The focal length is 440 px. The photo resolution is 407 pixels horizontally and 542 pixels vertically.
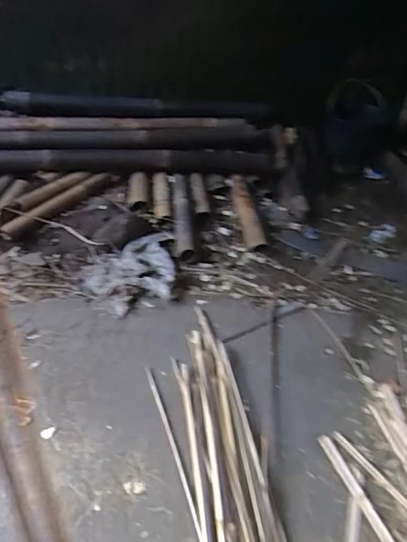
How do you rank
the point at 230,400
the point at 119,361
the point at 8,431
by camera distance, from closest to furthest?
the point at 8,431
the point at 230,400
the point at 119,361

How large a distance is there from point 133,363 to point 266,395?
385 mm

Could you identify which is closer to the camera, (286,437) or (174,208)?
(286,437)

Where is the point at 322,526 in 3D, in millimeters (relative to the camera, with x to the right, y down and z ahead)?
(269, 578, 975)

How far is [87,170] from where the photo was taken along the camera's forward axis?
1765mm

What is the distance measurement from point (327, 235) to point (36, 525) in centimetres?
149.5

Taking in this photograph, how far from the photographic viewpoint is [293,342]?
1288 mm

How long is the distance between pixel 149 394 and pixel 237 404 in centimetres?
23.6

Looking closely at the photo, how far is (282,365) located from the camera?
123.9 cm

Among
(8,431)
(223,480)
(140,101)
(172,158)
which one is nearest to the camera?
(8,431)

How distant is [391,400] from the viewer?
1142 millimetres

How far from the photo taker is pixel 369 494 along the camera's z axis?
100.3 cm

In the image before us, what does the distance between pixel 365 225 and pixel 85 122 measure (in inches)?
47.67

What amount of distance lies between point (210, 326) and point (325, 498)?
0.557 metres

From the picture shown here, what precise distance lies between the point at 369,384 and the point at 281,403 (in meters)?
0.249

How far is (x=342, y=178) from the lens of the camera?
1906 millimetres

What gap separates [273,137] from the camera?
6.593ft

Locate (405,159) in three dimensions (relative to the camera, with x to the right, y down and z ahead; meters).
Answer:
(0.869, -0.481, 1.927)

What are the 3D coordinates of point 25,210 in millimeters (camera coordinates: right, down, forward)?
(-667, -228, 1681)

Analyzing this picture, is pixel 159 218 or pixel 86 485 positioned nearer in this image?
pixel 86 485

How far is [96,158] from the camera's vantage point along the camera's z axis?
69.89 inches

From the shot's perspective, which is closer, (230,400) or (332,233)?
(230,400)

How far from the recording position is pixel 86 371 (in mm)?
1232
